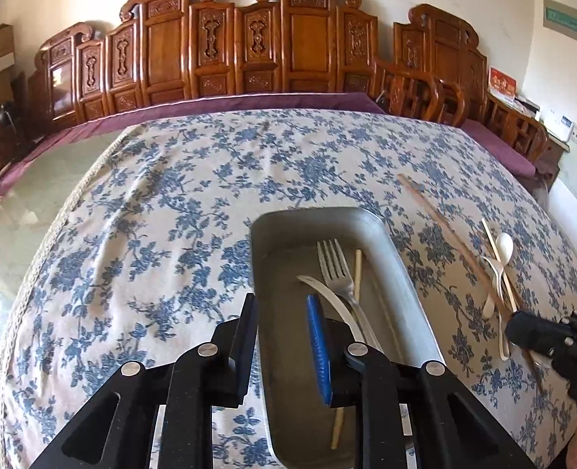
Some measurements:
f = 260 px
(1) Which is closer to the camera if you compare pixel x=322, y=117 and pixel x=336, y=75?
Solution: pixel x=322, y=117
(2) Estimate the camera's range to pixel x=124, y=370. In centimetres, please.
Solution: 6.1
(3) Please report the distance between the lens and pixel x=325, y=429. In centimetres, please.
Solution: 15.0
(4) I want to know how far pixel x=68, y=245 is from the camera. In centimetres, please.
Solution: 25.9
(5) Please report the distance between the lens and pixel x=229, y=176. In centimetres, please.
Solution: 36.8
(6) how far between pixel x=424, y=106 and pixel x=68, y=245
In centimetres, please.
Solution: 105.7
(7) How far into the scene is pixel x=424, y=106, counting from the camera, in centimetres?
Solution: 75.5
